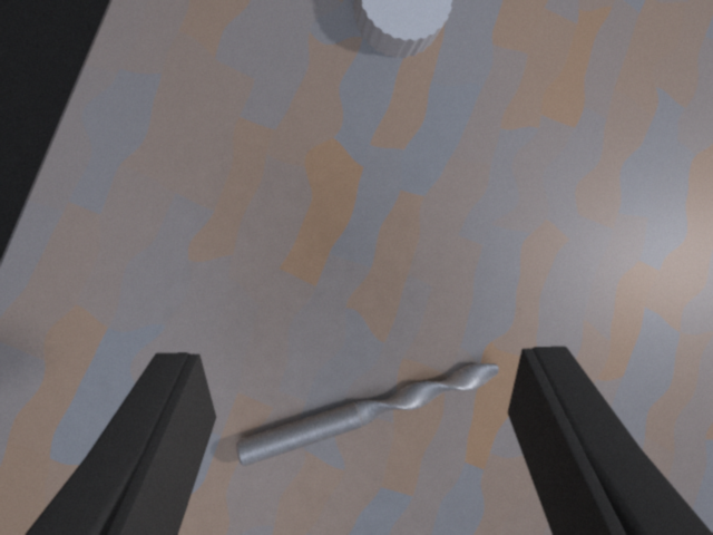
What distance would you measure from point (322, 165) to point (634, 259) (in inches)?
6.88

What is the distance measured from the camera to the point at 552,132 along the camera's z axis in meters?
0.235

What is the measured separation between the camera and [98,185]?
201mm

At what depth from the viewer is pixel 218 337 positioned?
0.208m

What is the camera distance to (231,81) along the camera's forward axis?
0.688 feet

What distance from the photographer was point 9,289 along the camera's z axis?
195 millimetres

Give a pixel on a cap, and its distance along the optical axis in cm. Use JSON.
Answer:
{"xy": [400, 23], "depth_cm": 20.5}

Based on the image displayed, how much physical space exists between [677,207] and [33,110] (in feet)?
2.746

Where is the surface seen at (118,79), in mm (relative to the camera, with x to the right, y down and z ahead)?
(-108, -85, 202)

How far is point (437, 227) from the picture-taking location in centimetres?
22.5

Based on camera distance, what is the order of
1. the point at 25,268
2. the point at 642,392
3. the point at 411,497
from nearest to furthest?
1. the point at 25,268
2. the point at 411,497
3. the point at 642,392

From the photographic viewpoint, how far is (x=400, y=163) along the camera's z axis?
22.2cm

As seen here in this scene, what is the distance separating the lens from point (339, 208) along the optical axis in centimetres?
21.7

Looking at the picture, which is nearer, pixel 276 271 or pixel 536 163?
pixel 276 271

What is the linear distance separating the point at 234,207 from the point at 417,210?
0.089 meters

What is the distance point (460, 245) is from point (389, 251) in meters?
0.037

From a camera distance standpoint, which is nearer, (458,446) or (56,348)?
(56,348)

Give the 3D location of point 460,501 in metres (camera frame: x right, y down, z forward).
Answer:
(0.053, 0.118, 0.226)
